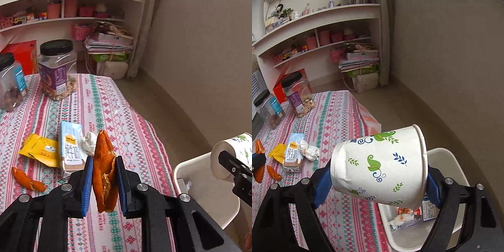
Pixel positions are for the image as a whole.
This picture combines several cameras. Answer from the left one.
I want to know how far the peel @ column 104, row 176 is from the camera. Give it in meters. About 0.103 meters.
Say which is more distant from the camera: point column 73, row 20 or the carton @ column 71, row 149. Point column 73, row 20.
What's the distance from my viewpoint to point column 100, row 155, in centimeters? About 11.1 centimeters.
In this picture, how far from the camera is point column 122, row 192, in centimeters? About 7.5 centimeters.
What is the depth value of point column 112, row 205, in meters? About 0.097 meters.
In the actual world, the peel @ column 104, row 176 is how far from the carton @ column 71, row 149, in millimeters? About 168 millimeters.
